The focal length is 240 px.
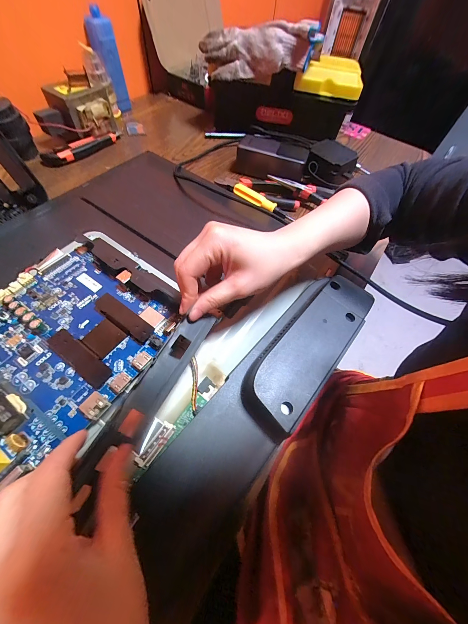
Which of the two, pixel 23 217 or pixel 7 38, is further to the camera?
pixel 7 38

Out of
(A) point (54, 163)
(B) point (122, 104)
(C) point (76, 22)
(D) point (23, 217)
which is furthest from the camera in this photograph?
(C) point (76, 22)

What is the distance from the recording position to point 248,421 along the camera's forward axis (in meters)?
0.222

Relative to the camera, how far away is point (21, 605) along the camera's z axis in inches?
3.54

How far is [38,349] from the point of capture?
227 mm

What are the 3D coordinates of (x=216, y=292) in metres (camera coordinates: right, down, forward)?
(-0.015, -0.017, 0.209)

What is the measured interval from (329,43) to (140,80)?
579mm

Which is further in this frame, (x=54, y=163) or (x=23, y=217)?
(x=54, y=163)

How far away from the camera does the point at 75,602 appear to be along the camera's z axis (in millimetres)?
98

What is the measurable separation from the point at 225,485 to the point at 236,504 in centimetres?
1.6

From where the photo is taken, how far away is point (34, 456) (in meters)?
0.184

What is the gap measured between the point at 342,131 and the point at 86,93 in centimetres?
52.8

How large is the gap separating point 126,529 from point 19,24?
1242 millimetres

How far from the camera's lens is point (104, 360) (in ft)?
0.741

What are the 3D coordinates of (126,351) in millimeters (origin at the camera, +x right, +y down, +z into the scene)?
(-103, 37, 234)

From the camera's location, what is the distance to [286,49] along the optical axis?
0.404 m

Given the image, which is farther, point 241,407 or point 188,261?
point 241,407

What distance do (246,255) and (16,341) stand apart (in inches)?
8.96

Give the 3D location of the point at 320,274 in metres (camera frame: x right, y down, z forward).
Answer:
(0.122, -0.053, 0.346)

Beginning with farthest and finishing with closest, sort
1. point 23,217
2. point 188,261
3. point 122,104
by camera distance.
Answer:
point 122,104
point 23,217
point 188,261

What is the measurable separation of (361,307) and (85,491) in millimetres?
287

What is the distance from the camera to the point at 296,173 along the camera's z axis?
459mm

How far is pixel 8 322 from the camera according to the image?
0.237 metres
